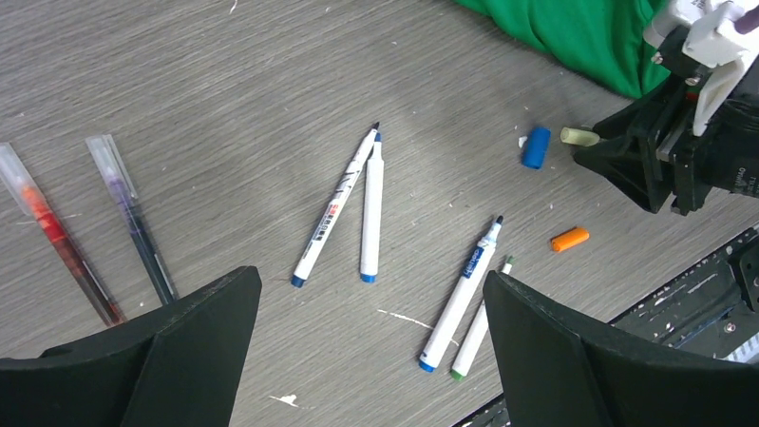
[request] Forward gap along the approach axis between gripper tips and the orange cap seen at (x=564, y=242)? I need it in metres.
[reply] That'd be 0.136 m.
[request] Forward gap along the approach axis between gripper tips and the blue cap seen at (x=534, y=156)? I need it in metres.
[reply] That'd be 0.181 m.
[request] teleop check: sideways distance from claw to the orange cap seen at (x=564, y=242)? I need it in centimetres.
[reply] My estimate is 16.5 cm to the right.
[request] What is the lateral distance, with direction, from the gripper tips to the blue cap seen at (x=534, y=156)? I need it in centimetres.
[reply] Looks like 13.3 cm to the right.
